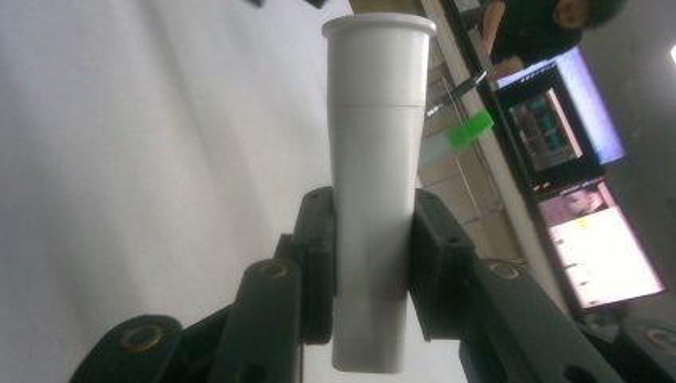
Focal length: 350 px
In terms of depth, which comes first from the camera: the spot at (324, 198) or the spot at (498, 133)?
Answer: The spot at (324, 198)
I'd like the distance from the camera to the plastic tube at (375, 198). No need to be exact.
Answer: Around 3 inches
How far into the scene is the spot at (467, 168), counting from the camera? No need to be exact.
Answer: Around 14 inches
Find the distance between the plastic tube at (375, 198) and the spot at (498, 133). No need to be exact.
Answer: Around 62 inches
